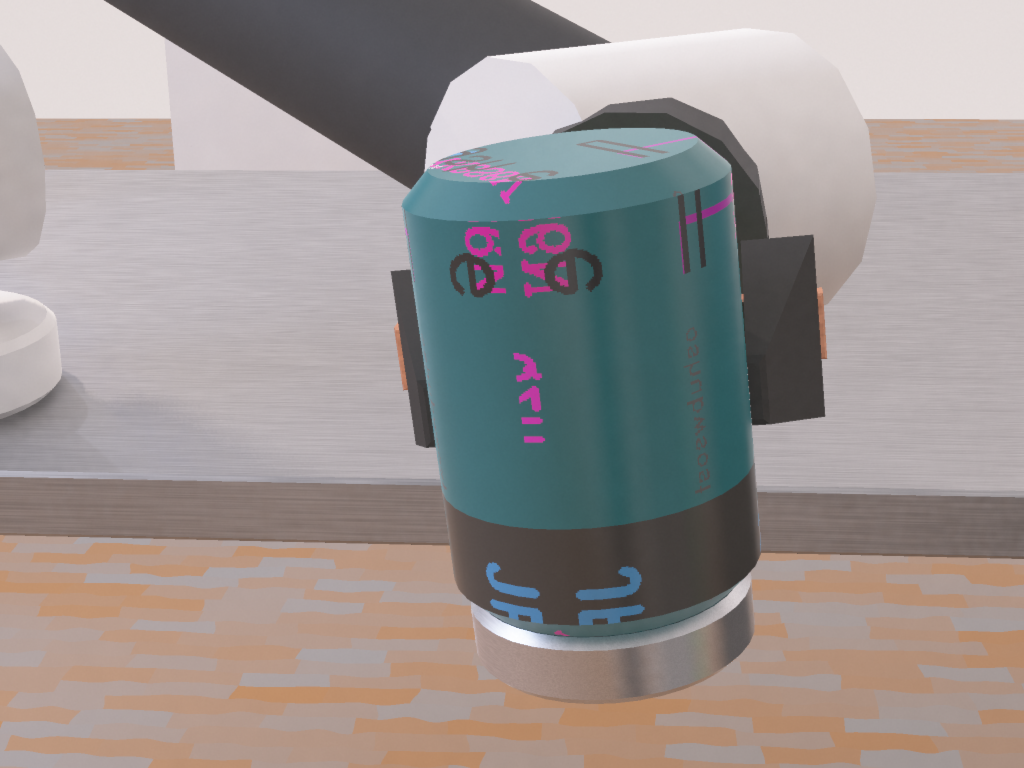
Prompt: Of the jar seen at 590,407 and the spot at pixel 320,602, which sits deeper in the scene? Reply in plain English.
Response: The more distant is the spot at pixel 320,602.

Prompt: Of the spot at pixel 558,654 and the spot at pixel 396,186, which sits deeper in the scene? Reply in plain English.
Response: The more distant is the spot at pixel 396,186.

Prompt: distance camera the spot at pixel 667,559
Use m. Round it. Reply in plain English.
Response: 0.31 m, roughly.

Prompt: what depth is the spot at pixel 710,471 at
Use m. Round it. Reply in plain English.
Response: Approximately 0.32 m.

